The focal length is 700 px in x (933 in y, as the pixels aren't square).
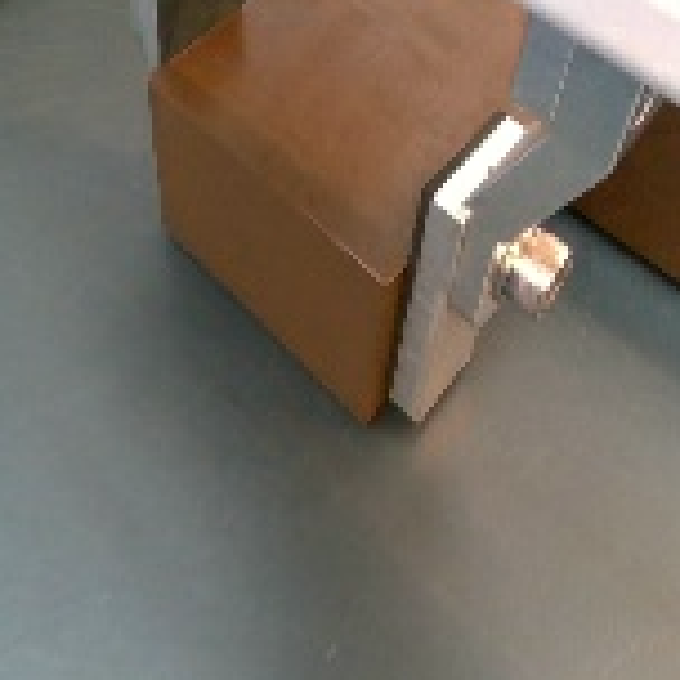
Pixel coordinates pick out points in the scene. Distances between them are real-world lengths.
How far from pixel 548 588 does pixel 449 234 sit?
0.05 meters

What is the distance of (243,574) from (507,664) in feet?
0.15

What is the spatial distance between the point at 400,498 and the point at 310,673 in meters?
0.03

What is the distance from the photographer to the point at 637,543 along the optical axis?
5.13 inches

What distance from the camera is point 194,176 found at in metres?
0.15

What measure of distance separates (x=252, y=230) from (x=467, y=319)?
0.05 m

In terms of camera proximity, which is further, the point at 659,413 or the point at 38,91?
the point at 38,91

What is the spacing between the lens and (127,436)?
13.2 cm

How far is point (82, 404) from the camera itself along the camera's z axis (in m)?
0.14

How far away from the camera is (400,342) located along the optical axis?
137 millimetres

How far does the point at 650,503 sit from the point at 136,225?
11.6cm

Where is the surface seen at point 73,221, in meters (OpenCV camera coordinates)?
(-0.063, -0.021, 0.160)

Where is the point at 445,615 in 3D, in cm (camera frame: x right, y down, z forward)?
(1.8, 3.5, 12.0)

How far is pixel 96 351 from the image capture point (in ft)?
0.47

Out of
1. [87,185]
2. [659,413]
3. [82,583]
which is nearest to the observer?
[82,583]

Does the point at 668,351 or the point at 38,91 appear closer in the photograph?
the point at 668,351

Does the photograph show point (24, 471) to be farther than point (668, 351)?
No

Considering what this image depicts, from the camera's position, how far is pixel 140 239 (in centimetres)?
15.9

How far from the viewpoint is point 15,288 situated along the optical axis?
149 mm

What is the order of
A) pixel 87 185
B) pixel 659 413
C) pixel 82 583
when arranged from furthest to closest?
pixel 87 185
pixel 659 413
pixel 82 583

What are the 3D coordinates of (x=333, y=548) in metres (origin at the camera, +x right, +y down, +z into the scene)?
(-0.001, 0.028, 0.124)

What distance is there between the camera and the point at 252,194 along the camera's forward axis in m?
0.14

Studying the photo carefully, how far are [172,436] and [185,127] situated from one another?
0.162ft
